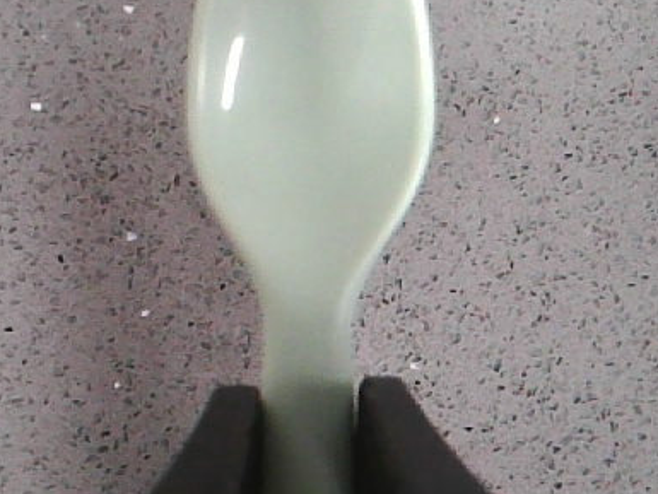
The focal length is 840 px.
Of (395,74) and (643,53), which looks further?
(643,53)

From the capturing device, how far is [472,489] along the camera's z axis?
0.089 metres

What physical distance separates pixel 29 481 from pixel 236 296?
8.0 cm

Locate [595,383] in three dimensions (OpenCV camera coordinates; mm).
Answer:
(81, 42, 263)

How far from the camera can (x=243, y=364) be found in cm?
25.6

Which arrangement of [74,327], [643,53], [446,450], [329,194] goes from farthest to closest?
[643,53] → [74,327] → [329,194] → [446,450]

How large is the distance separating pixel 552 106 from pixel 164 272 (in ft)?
0.442

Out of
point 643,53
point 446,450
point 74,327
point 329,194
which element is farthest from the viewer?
point 643,53

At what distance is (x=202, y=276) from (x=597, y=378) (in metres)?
0.125

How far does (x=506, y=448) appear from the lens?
0.258 m

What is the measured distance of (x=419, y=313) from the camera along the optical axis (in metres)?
0.262

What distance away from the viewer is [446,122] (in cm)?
27.1

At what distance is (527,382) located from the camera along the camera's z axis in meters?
0.261

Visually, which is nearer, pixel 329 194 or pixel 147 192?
pixel 329 194

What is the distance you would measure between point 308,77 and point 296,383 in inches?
1.73

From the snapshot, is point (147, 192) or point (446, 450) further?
point (147, 192)

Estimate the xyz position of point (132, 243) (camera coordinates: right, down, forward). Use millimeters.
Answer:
(-60, -1, 258)

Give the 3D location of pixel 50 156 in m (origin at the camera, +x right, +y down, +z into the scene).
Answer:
(-0.086, -0.028, 0.259)

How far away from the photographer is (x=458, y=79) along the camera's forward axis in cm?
27.4

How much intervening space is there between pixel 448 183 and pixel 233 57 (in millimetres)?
155

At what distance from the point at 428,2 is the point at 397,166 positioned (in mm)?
171

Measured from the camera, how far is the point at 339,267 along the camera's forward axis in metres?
0.120

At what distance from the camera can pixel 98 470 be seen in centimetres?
24.8
